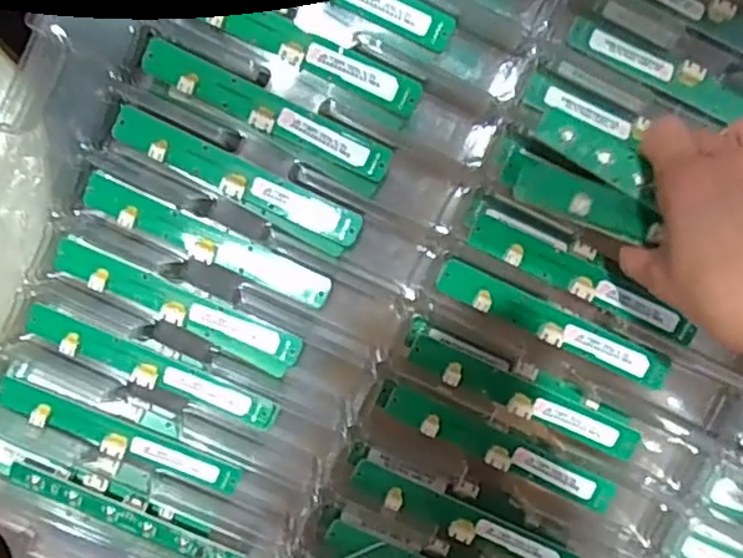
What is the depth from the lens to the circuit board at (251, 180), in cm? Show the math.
Edges: (113, 123), (356, 239)
Physical size across the line of sight: about 14.4 cm
Size in pixels = sqrt((356 - 113)^2 + (239 - 123)^2) = 269 px
Focal length: about 720 px
Distance = focal length * physical size / size in pixels = 720 * 14.4 / 269 = 38.5 cm
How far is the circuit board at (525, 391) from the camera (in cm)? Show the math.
Edges: (410, 348), (634, 448)
Physical size across the line of sight: about 13.9 cm
Size in pixels = sqrt((634 - 410)^2 + (448 - 348)^2) = 245 px
Distance = focal length * physical size / size in pixels = 720 * 13.9 / 245 = 40.8 cm
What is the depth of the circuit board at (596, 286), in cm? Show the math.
Edges: (471, 225), (696, 332)
Physical size across the line of sight: about 13.8 cm
Size in pixels = sqrt((696 - 471)^2 + (332 - 225)^2) = 249 px
Distance = focal length * physical size / size in pixels = 720 * 13.8 / 249 = 39.9 cm
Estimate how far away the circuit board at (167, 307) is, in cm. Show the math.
Edges: (56, 246), (296, 362)
Physical size across the line of sight: about 14.5 cm
Size in pixels = sqrt((296 - 56)^2 + (362 - 246)^2) = 267 px
Distance = focal length * physical size / size in pixels = 720 * 14.5 / 267 = 39.1 cm
